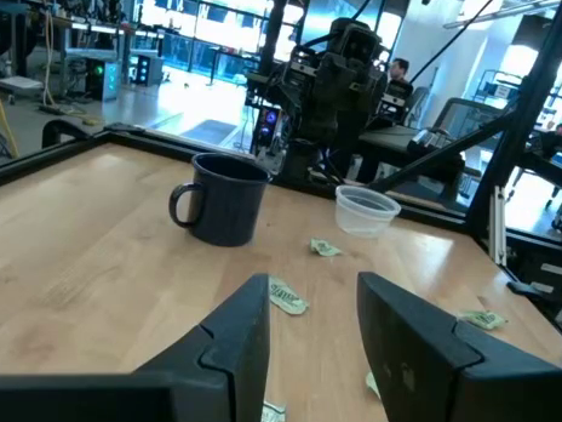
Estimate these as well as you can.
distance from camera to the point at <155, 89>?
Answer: 500.2 cm
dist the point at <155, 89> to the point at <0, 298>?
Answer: 515.1 cm
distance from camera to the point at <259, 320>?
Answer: 8.0 cm
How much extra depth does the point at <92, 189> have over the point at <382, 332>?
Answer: 46.1 cm
